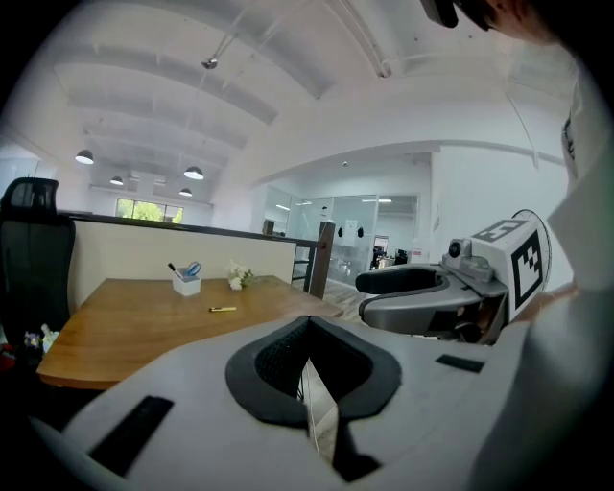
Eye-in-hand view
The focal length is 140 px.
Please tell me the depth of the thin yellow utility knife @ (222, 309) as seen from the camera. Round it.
Its depth is about 0.5 m.
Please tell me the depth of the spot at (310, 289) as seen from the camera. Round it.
Its depth is about 1.9 m.
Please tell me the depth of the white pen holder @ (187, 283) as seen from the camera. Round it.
Its depth is about 0.5 m.
